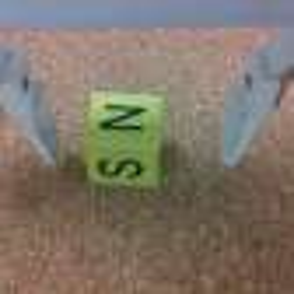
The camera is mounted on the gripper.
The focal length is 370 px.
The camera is 16 cm above the work surface.
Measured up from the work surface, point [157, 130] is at 3 cm.
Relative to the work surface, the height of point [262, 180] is 0 cm.
